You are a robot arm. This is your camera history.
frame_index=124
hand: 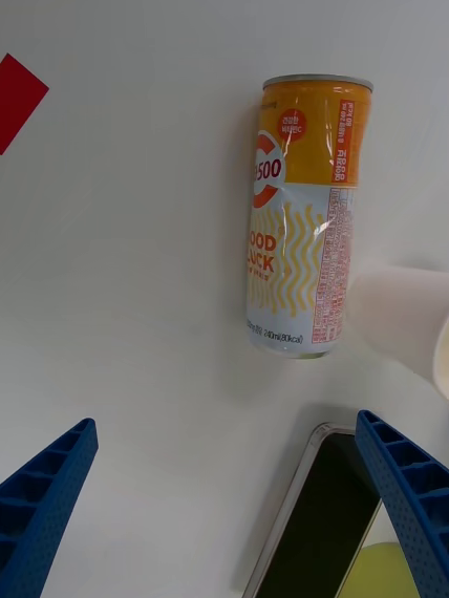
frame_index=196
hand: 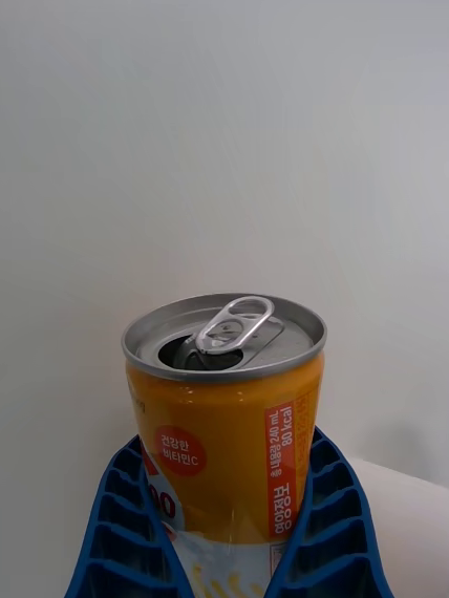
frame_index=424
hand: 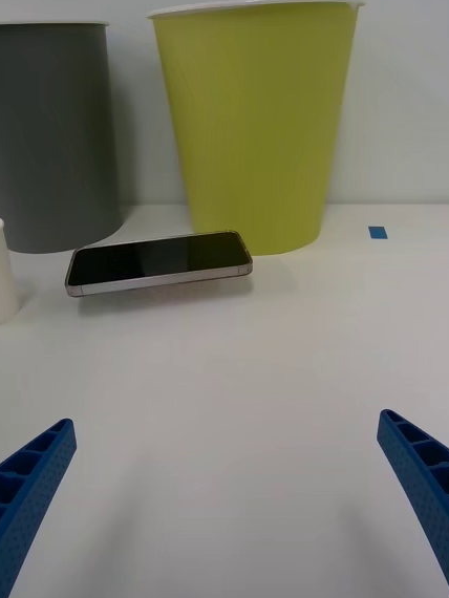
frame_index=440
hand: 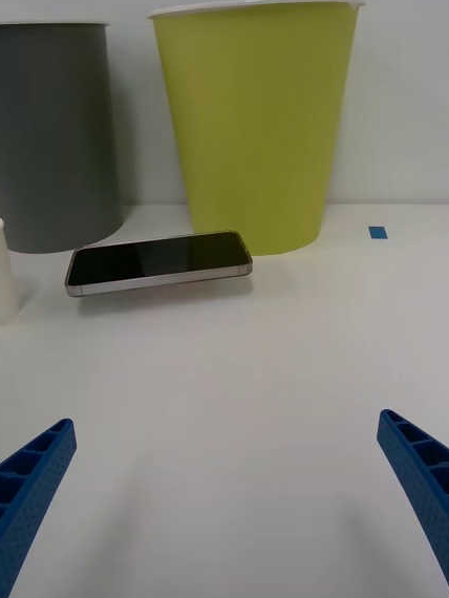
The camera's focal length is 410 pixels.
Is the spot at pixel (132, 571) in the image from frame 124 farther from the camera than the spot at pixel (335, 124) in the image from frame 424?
no
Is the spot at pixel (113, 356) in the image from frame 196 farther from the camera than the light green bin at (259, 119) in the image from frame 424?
no
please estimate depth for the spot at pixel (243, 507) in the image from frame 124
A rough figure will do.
11 inches
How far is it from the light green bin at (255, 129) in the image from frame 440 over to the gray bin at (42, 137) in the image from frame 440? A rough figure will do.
9 inches
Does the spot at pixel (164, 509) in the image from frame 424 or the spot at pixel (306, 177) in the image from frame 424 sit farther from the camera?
the spot at pixel (306, 177) in the image from frame 424
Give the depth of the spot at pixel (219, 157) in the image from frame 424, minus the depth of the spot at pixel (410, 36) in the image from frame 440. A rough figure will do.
-3 inches
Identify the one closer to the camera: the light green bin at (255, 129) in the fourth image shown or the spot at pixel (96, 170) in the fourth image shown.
the light green bin at (255, 129) in the fourth image shown
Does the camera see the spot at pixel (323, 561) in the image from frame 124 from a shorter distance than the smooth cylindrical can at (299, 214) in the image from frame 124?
no
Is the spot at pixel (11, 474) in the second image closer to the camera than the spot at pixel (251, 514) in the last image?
yes
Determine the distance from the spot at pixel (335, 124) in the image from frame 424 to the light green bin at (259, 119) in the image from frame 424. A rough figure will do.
4 inches
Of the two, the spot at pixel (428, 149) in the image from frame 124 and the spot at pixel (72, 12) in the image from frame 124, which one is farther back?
the spot at pixel (428, 149) in the image from frame 124
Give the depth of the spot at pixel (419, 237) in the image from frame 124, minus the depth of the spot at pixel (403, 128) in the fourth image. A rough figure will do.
-9 inches
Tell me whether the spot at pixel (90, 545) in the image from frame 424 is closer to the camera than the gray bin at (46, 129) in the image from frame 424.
yes
